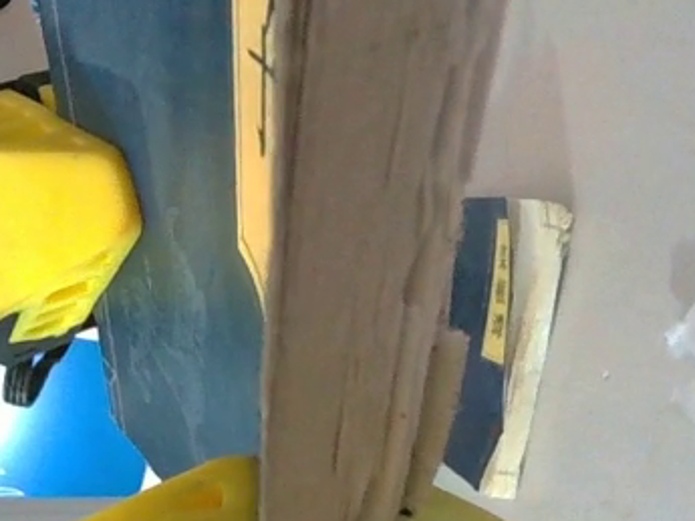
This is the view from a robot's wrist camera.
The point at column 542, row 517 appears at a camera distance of 0.479 meters.
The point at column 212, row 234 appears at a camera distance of 0.115 meters.
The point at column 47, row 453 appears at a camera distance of 0.803 meters.
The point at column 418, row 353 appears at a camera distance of 0.062 meters.
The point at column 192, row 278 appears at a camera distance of 0.128 meters.
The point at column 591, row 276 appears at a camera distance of 0.477 meters.
